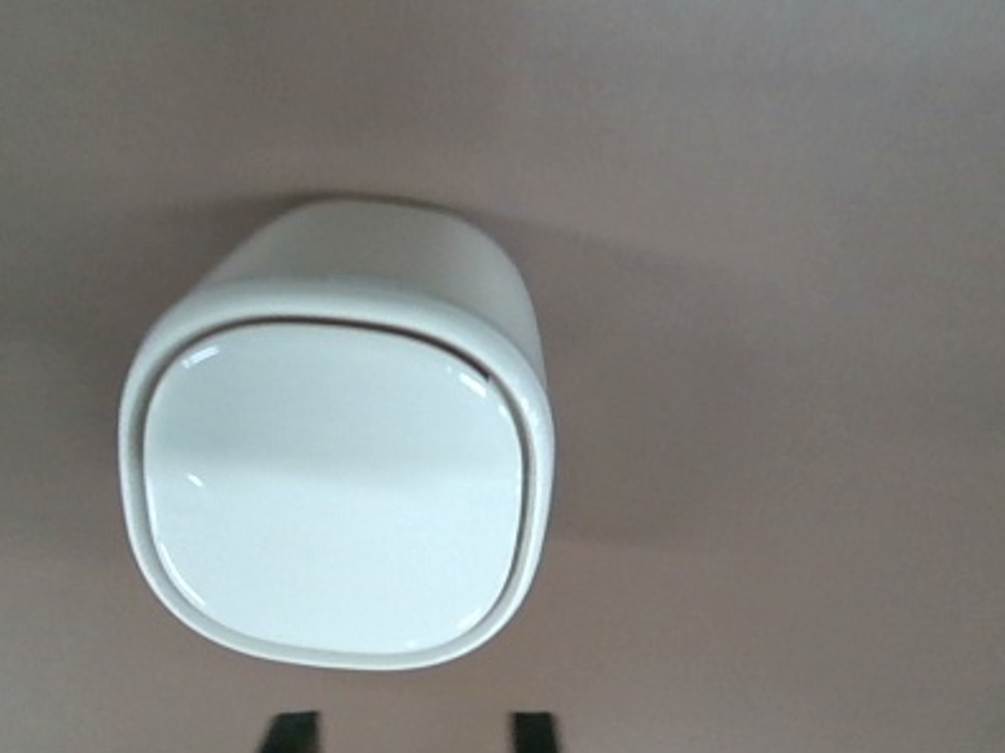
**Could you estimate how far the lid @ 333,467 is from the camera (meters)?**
0.287m

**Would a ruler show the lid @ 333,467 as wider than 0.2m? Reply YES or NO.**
NO

